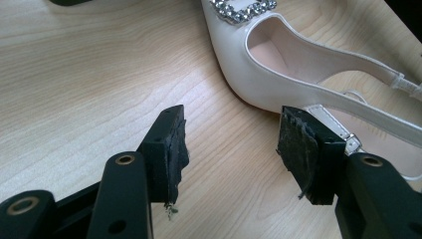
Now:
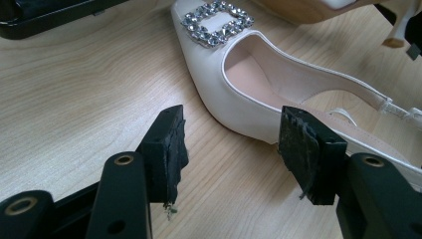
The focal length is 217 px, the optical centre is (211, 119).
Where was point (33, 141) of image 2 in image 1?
[74, 93]
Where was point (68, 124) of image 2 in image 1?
[104, 82]
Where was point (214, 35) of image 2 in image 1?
[240, 13]
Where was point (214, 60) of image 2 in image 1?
[238, 35]
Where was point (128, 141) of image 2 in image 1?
[156, 103]
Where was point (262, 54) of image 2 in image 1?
[281, 37]
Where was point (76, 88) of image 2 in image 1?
[112, 52]
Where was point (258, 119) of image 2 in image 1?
[276, 89]
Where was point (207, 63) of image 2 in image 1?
[232, 38]
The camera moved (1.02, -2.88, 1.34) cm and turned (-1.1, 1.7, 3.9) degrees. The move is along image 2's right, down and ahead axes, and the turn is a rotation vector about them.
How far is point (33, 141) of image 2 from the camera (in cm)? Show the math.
Match in image 1: (74, 93)
Lens distortion: small
With the camera's turn undone = (74, 93) rotated by (1.1, -1.7, -3.9) degrees = (63, 98)
Disparity in y = 98 - 141 = -43 px
Pixels from centre = 98 - 119 = -21 px
Depth = (focal length × move down - pixels from centre × move ahead) / disparity = (217 × (-2.88) - (-21) × 1.34) / (-43) = (-624.96 - (-28.14)) / (-43) = -596.82 / (-43) = 13.9 cm
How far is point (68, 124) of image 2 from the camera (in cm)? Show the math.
Match in image 1: (104, 82)
Lens distortion: small
With the camera's turn undone = (104, 82) rotated by (1.1, -1.7, -3.9) degrees = (93, 85)
Disparity in y = 85 - 124 = -39 px
Pixels from centre = 85 - 119 = -34 px
Depth = (focal length × move down - pixels from centre × move ahead) / disparity = (217 × (-2.88) - (-34) × 1.34) / (-39) = (-624.96 - (-45.56)) / (-39) = -579.4 / (-39) = 14.9 cm
